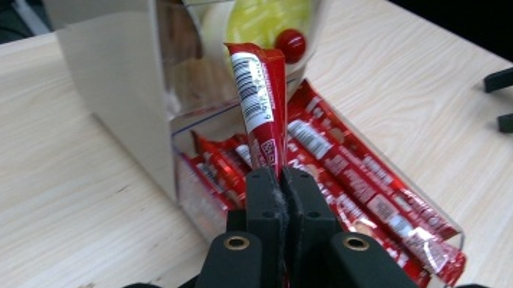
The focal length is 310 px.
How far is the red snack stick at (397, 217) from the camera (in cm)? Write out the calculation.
Real size ~ 14.1 cm
Opposite edges: (291, 122), (459, 274)
Size in the image = sqrt((459 - 291)**2 + (274 - 122)**2) = 227 px
Depth = focal length * real size / size in the image = 310 * 14.1 / 227 = 19.3 cm
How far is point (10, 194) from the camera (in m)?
0.239
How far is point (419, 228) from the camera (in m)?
0.191
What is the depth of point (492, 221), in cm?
28.5
